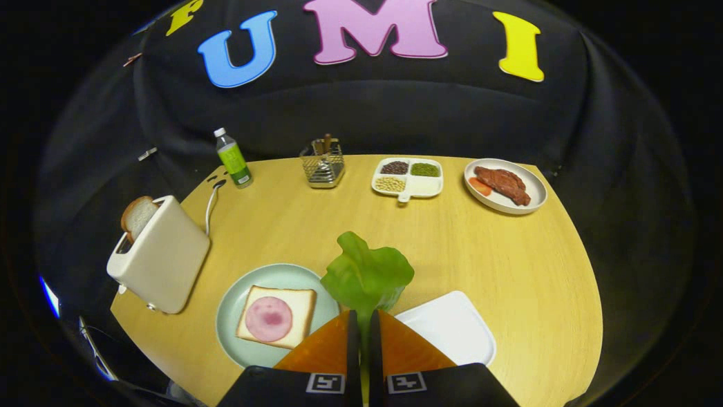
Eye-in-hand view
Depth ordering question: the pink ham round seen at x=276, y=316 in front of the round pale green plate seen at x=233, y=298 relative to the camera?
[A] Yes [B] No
A
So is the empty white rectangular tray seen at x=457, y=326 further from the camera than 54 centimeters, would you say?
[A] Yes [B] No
B
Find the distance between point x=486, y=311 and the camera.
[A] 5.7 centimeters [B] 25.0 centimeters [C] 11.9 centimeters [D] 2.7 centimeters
B
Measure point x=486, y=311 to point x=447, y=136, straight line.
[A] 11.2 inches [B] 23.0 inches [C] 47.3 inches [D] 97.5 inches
B
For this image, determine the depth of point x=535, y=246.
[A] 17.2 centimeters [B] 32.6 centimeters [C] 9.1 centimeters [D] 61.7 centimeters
B
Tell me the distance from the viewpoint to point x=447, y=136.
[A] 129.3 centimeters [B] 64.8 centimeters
B
